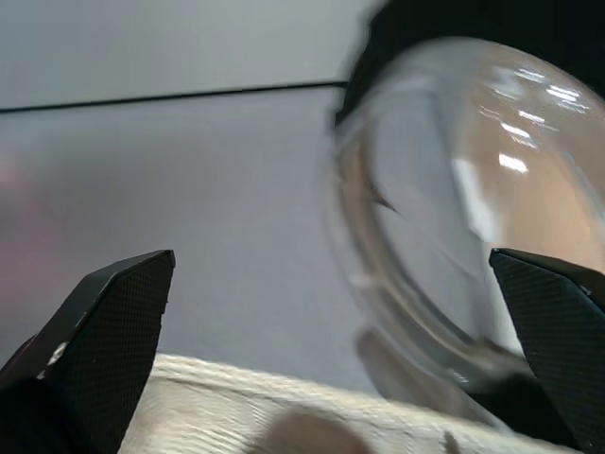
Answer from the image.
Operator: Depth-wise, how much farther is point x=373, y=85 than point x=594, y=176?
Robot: 12.4 cm.
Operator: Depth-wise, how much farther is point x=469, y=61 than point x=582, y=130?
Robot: 4.5 cm.
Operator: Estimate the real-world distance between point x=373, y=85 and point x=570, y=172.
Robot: 17.6 cm.
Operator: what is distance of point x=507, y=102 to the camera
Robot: 24.2 cm.
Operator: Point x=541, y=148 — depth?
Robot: 23.2 cm.
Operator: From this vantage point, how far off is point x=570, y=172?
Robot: 22.1 cm.
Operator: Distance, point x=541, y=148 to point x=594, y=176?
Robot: 3.5 cm.
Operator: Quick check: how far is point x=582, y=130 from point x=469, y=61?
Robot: 8.6 cm.
